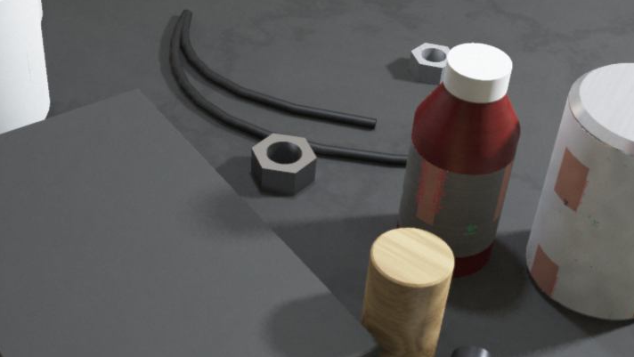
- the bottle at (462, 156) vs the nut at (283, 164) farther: The nut.
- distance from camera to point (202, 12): 72.3 cm.
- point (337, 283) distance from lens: 53.3 cm.
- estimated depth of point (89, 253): 48.1 cm.
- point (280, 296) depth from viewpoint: 46.9 cm.
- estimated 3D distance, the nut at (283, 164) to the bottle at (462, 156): 14.2 cm.
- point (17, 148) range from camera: 53.5 cm.
